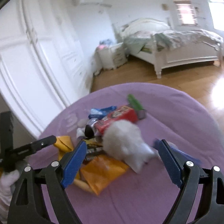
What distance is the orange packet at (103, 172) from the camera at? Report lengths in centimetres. 16 cm
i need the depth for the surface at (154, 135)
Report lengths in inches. 8 in
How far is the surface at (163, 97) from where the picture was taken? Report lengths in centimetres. 28 cm
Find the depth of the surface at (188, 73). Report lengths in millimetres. 1367 mm
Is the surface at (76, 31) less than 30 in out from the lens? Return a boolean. False
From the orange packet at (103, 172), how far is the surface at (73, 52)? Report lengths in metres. 1.74 m
